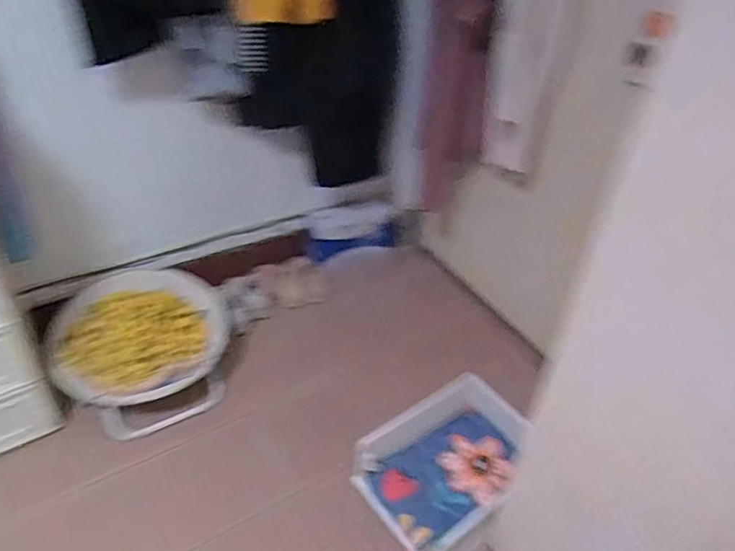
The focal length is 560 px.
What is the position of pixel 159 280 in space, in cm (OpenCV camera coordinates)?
(-63.5, 1.7, 175.5)

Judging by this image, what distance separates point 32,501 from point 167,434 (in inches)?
14.13

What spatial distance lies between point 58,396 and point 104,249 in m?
0.42

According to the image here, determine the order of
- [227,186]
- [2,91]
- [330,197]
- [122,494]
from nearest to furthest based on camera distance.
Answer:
[2,91], [122,494], [227,186], [330,197]

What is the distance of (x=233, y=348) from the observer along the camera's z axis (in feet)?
5.65

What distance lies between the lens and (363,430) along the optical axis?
1677mm

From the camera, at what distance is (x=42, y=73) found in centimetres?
136.2

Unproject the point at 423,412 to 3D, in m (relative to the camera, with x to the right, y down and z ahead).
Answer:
(0.156, 0.380, 1.560)

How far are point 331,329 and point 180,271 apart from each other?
0.52 metres

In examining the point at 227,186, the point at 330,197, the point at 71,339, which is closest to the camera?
the point at 71,339

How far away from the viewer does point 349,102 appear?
1905 mm

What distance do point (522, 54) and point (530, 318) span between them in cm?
81.9

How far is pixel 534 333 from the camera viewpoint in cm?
181.1

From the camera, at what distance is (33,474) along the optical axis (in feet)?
4.95

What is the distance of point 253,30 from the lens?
4.746 ft

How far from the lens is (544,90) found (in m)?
1.43

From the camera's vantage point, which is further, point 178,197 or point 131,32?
point 178,197

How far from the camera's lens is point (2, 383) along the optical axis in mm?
1414

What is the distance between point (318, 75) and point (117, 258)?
0.86 meters

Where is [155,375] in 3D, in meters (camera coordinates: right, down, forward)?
(-0.576, 0.272, 1.558)

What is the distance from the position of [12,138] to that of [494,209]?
4.358 feet

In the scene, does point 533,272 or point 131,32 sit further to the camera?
point 533,272

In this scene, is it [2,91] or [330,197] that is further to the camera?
[330,197]
